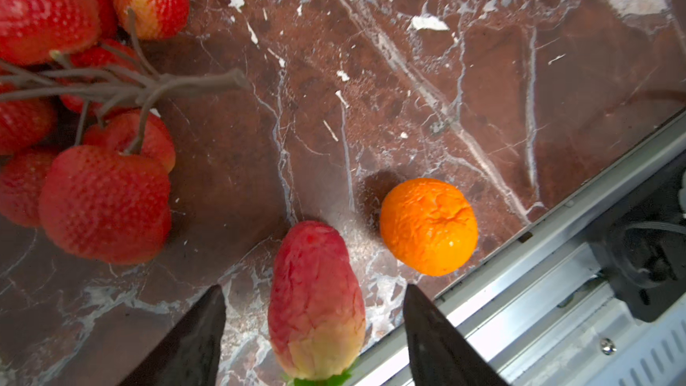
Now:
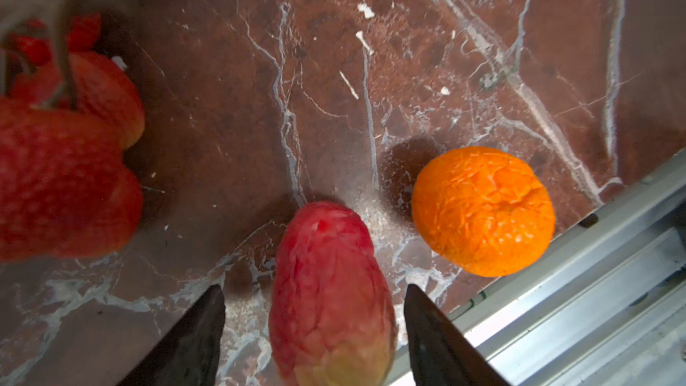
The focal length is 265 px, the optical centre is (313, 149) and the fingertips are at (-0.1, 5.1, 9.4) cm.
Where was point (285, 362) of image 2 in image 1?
[281, 340]
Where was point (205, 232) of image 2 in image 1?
[217, 246]
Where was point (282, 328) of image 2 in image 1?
[279, 315]
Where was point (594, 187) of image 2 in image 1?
[522, 209]
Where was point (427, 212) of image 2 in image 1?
[389, 226]
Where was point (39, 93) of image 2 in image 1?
[112, 142]
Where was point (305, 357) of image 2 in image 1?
[296, 334]
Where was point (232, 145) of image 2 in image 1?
[239, 176]
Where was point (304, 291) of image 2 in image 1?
[296, 286]
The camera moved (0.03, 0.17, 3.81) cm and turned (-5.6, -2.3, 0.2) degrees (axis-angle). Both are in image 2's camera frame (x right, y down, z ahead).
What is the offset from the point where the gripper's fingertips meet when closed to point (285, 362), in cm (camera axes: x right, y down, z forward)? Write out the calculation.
Same point in image 1: (281, 340)
Lens distortion: small
With the camera's turn undone = (281, 340) rotated by (5.6, 2.3, -0.2) degrees = (294, 303)
Parallax in y = 303 − 362 = -59 px
Pixels from centre = 303 − 149 = 154 px
Depth = (focal length × move down − pixels from centre × move ahead) ÷ parallax = (265 × 0.17 − 154 × 3.81) ÷ (-59) = (45.05 − 586.74) ÷ (-59) = -541.69 ÷ (-59) = 9.2 cm
Right of the camera ≈ -1.0 cm
Down from the camera ≈ 6.9 cm
Offset = (right, down, depth) − fingertips = (-1.0, 6.9, 9.2) − (-0.1, 5.1, 9.4) = (-0.9, 1.8, -0.2) cm
Would closing now pinch that exact spot? maybe
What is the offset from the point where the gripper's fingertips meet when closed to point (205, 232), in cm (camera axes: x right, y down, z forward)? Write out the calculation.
Same point in image 1: (217, 246)
Lens distortion: small
With the camera's turn undone = (217, 246) rotated by (5.6, 2.3, -0.2) degrees = (232, 217)
Parallax in x = 232 − 205 = 27 px
Pixels from centre = 232 − 313 = -81 px
Depth = (focal length × move right − pixels from centre × move ahead) ÷ parallax = (265 × 0.03 − (-81) × 3.81) ÷ 27 = (7.95 − (-308.61)) ÷ 27 = 316.56 ÷ 27 = 11.7 cm
Right of the camera ≈ -4.8 cm
Down from the camera ≈ 3.4 cm
Offset = (right, down, depth) − fingertips = (-4.8, 3.4, 11.7) − (-0.1, 5.1, 9.4) = (-4.7, -1.7, 2.3) cm
Would closing now pinch that exact spot? no
